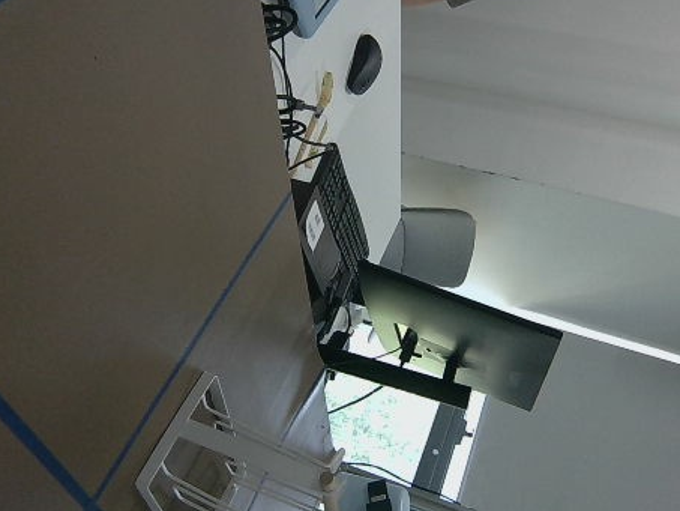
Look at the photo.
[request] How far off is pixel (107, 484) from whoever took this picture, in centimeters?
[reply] 61.2 centimeters
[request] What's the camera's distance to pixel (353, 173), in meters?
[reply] 1.373 meters
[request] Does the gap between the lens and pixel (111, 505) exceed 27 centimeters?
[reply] yes
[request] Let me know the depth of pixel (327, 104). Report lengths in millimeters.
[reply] 1112 millimeters
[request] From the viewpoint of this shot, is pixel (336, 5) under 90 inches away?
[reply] yes
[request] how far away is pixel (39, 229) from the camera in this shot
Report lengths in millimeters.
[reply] 450 millimeters
